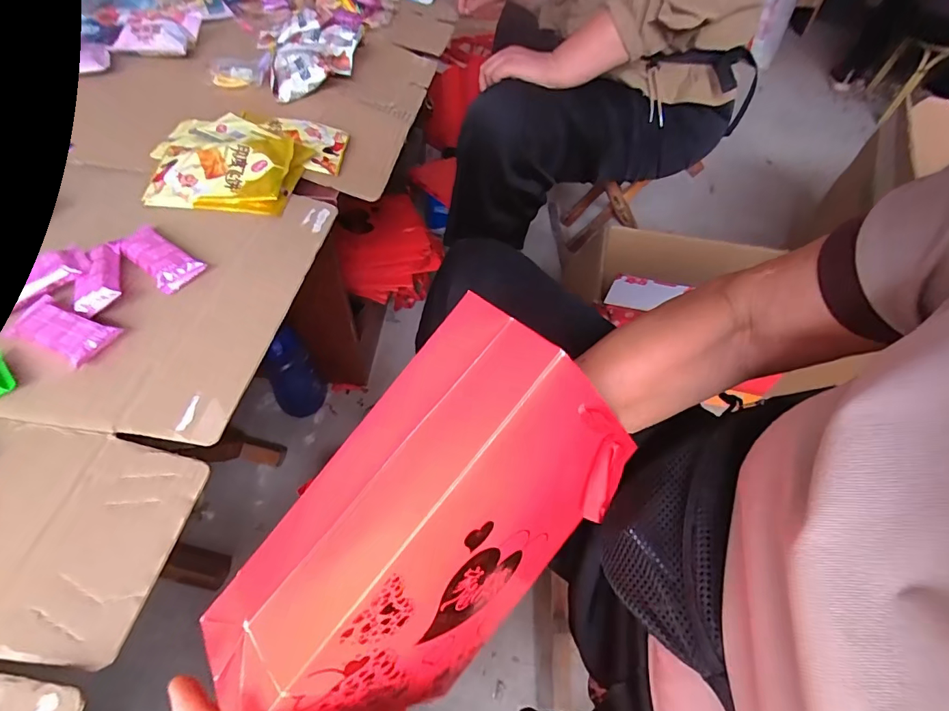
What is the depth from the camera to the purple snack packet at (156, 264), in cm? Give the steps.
Edge pixels: (134, 232), (189, 283)
Real size across the view ≈ 7.3 cm
Size in the image = sqrt((189 - 134)^2 + (283 - 232)^2) = 75 px
Focal length ≈ 450 px
Distance = focal length * real size / size in the image = 450 * 7.3 / 75 = 43.8 cm
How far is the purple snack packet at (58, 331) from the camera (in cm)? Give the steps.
Edge pixels: (6, 331), (123, 331)
Real size across the view ≈ 9.8 cm
Size in the image = 123 - 6 = 117 px
Distance = focal length * real size / size in the image = 450 * 9.8 / 117 = 37.7 cm
